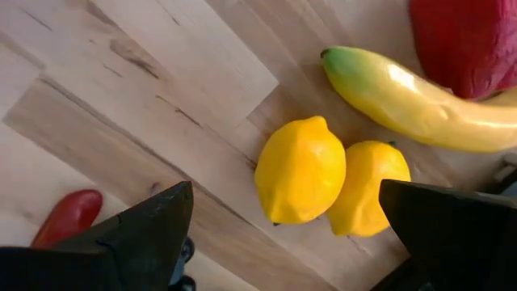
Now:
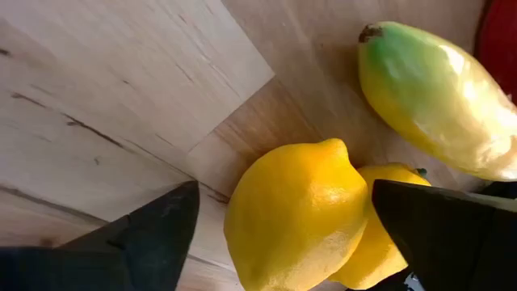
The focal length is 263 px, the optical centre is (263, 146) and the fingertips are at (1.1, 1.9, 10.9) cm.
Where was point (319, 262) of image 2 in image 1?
[309, 187]
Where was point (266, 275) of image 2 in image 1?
[274, 193]
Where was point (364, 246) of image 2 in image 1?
[347, 188]
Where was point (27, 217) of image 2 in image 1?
[149, 166]
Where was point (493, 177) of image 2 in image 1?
[456, 145]
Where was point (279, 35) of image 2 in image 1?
[278, 61]
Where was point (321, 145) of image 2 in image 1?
[307, 120]
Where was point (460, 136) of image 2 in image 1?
[396, 106]
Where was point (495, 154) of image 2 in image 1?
[434, 121]
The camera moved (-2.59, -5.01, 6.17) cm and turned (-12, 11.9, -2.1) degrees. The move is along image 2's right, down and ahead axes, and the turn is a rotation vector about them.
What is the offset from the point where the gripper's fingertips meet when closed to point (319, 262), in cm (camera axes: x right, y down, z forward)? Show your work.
Same point in image 1: (309, 187)
Lens distortion: small
Without the rotation = (309, 187) rotated by (12, -11.9, 2.1) degrees = (253, 132)
Parallax in y = 132 − 262 = -130 px
Pixels from centre = 132 − 146 = -14 px
Depth = (focal length × move down − pixels from centre × move ahead) ÷ parallax = (263 × (-5.01) − (-14) × 6.17) ÷ (-130) = (-1317.63 − (-86.38)) ÷ (-130) = -1231.25 ÷ (-130) = 9.5 cm
Right of the camera = (x − centre x) × depth ÷ focal length = (319 − 263) × 9.5 ÷ 263 = 2.0 cm
Down from the camera = (y − centre y) × depth ÷ focal length = (262 − 146) × 9.5 ÷ 263 = 4.2 cm
Offset = (right, down, depth) − fingertips = (2.0, 4.2, 9.5) − (1.1, 1.9, 10.9) = (0.9, 2.3, -1.4) cm
Between the fingers? maybe
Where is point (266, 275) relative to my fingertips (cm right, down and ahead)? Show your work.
Same point in image 1: (274, 193)
Lens distortion: small
Without the rotation = (274, 193) rotated by (12, -11.9, 2.1) degrees = (218, 137)
Parallax in y = 137 − 275 = -138 px
Pixels from centre = 137 − 146 = -9 px
Depth = (focal length × move down − pixels from centre × move ahead) ÷ parallax = (263 × (-5.01) − (-9) × 6.17) ÷ (-138) = (-1317.63 − (-55.53)) ÷ (-138) = -1262.1 ÷ (-138) = 9.1 cm
Right of the camera = (x − centre x) × depth ÷ focal length = (266 − 263) × 9.1 ÷ 263 = 0.1 cm
Down from the camera = (y − centre y) × depth ÷ focal length = (275 − 146) × 9.1 ÷ 263 = 4.5 cm
Offset = (right, down, depth) − fingertips = (0.1, 4.5, 9.1) − (1.1, 1.9, 10.9) = (-1.0, 2.6, -1.8) cm
Between the fingers? no
